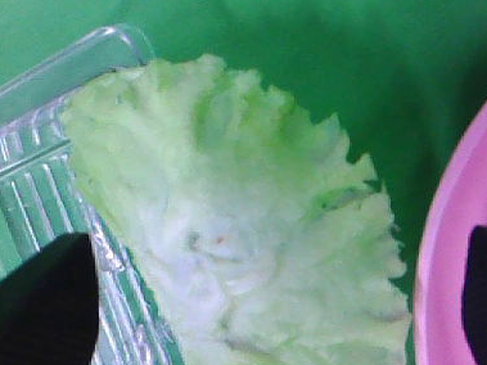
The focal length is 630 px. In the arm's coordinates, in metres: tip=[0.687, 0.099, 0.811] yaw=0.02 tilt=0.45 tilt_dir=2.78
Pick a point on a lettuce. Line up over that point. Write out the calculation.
Lettuce: at (264, 248)
Where the gripper would land: (333, 215)
Gap right in the image: about -0.016 m
Gap up in the image: about -0.010 m
Image right, in the arm's axes = (cos(yaw), sin(yaw)) = (cos(0.02), sin(0.02)) = (1.000, 0.020)
Image up, in the arm's axes = (-sin(yaw), cos(yaw)) = (-0.020, 1.000)
Move = gap right * image right + gap up * image up = -0.016 * (1.000, 0.020) + (-0.010) * (-0.020, 1.000) = (-0.016, -0.010) m
Target = tip + move = (0.687, 0.099) + (-0.016, -0.010) = (0.671, 0.089) m
Length of the move = sqrt((-0.016)^2 + (-0.010)^2) = 0.019 m
Lined up before moving (within 0.02 m)? 0.019 < 0.02, so yes
